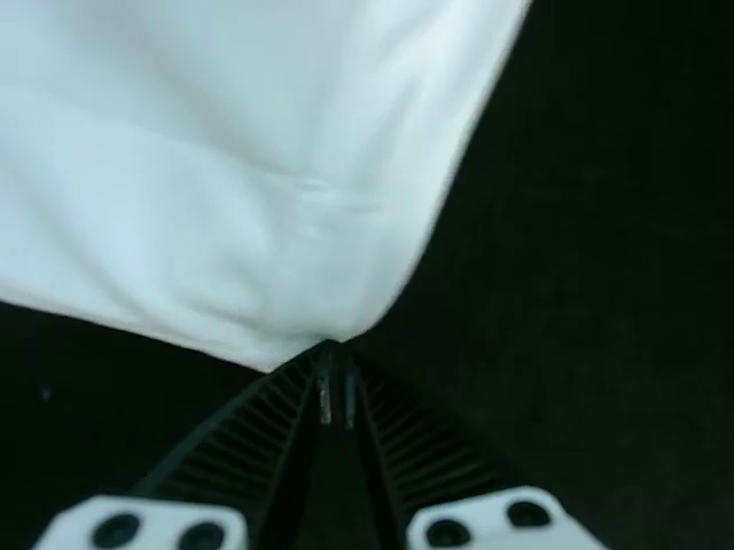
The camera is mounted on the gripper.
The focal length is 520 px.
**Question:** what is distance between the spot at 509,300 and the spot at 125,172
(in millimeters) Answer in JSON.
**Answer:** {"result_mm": 113}

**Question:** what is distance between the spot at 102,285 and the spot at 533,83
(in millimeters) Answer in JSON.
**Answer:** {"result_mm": 127}

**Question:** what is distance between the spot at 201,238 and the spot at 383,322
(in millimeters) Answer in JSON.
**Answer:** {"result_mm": 56}

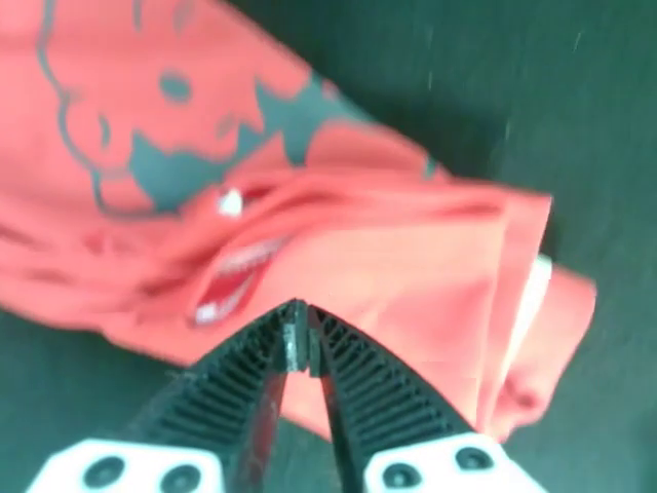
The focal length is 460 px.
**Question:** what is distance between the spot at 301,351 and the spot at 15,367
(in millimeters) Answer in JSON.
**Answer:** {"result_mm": 140}

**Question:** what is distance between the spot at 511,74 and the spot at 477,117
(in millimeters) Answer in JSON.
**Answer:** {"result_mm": 19}

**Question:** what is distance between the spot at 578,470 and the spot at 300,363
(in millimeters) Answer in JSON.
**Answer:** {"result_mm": 161}

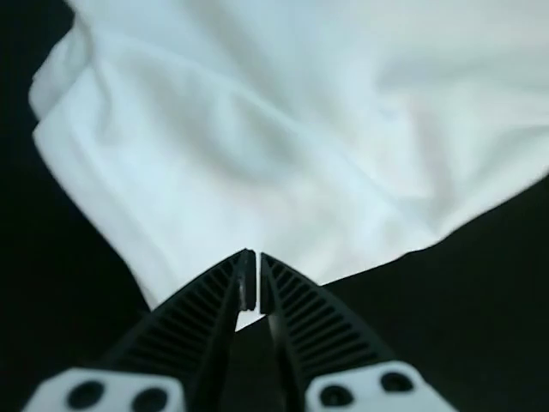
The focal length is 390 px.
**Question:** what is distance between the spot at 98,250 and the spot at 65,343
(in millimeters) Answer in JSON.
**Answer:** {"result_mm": 49}

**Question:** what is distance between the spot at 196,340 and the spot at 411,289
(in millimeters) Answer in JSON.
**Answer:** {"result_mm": 115}

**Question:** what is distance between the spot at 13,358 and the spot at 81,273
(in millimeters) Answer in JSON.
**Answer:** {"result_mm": 56}

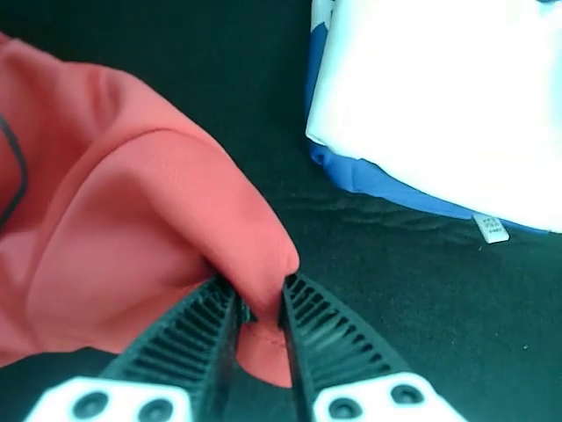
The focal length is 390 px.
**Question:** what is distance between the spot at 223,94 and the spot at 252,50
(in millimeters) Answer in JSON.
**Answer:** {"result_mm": 35}

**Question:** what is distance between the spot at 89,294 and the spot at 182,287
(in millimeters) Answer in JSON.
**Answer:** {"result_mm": 33}

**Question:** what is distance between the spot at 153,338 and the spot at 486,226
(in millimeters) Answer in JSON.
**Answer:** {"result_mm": 205}

